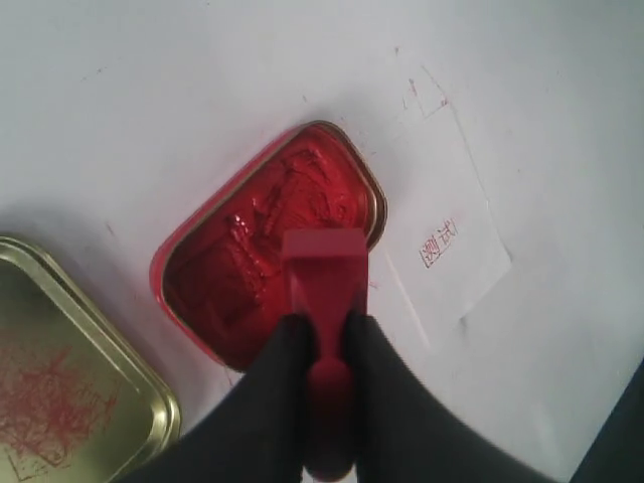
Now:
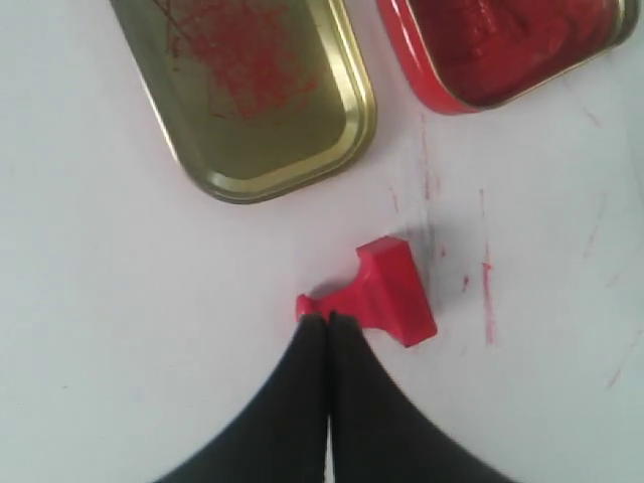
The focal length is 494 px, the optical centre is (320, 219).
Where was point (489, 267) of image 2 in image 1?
hidden
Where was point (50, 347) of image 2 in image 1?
out of view
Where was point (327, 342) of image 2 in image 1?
on the gripper
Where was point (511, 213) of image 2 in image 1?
hidden
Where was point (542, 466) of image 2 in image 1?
out of view
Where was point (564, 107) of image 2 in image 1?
hidden
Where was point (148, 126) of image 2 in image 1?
out of view
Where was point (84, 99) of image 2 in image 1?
out of view
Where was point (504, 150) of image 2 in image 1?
hidden
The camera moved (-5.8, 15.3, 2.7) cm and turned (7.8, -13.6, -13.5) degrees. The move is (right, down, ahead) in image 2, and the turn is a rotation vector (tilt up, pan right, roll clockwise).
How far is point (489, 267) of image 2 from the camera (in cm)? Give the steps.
In image 1: hidden, so can't triangulate
Estimated depth ≈ 24.2 cm
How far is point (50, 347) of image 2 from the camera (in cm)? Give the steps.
In image 1: out of view, so can't triangulate
Estimated depth ≈ 17.5 cm
